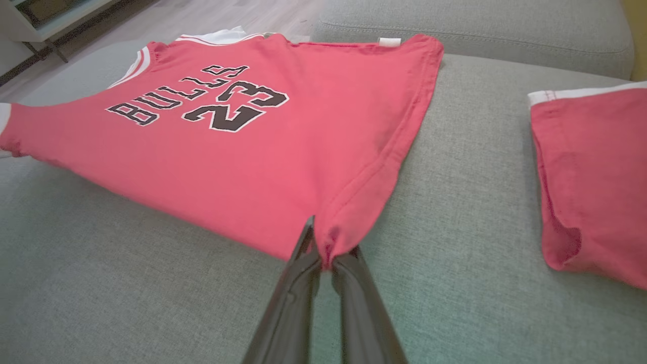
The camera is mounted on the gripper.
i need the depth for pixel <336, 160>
approx. 18.2 cm
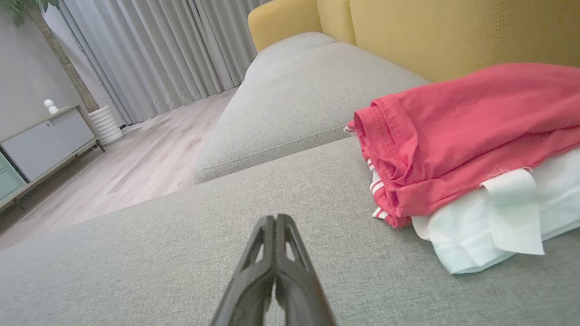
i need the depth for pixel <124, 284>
approx. 25.0 cm
